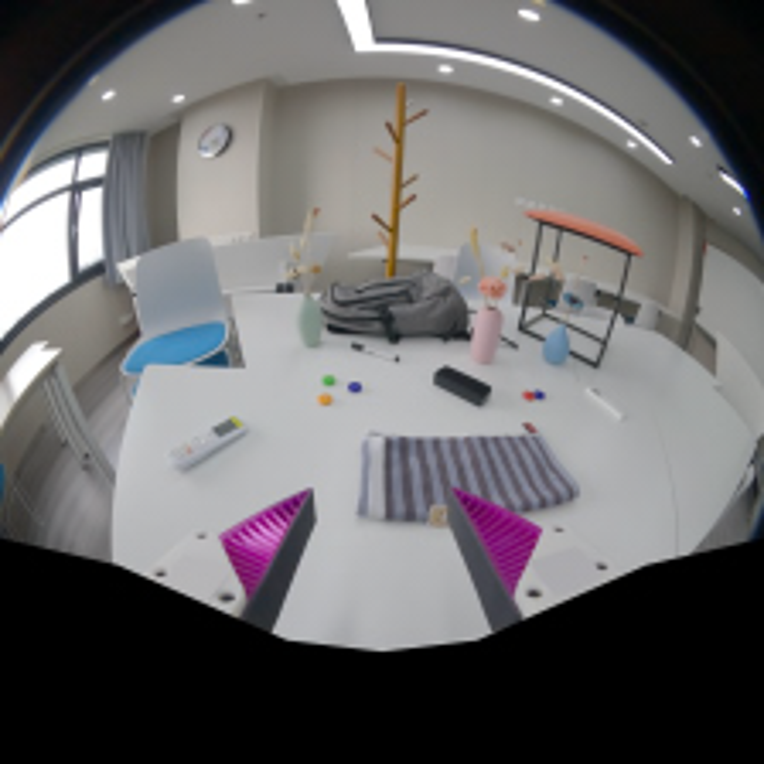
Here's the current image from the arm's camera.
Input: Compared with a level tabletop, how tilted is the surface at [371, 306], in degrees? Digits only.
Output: 36
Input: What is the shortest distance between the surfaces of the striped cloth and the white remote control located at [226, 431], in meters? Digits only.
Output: 0.215
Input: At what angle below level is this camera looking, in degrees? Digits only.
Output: 33
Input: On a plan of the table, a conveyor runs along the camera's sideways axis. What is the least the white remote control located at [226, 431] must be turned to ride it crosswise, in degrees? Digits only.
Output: 33
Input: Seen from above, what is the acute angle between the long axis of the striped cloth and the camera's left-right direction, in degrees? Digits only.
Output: 1
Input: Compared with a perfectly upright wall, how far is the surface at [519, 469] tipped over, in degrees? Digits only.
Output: 87
